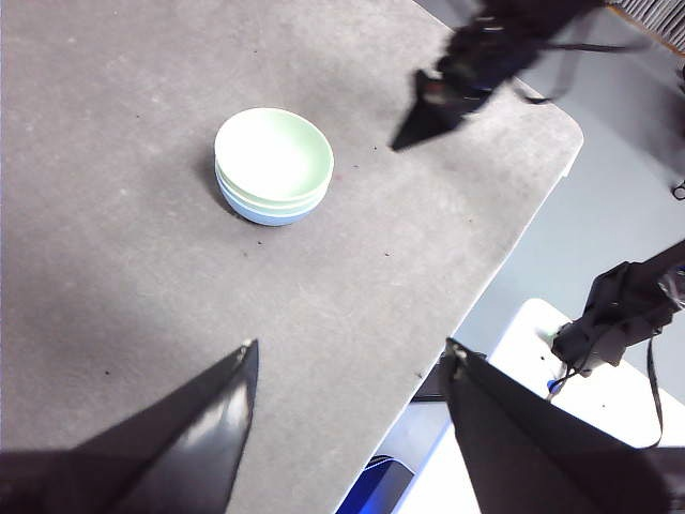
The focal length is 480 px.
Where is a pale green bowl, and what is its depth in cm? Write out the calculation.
Pixel: (274, 157)
Opposite edges: (216, 156), (332, 156)
Apparent size = 332 - 216 = 116 px
Real size ~ 14.3 cm
Distance from the camera = focal length * real size / apparent size = 480 * 14.3 / 116 = 59.2 cm
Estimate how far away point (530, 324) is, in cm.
64.1
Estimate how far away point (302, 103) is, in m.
0.747
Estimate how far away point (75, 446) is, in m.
0.438
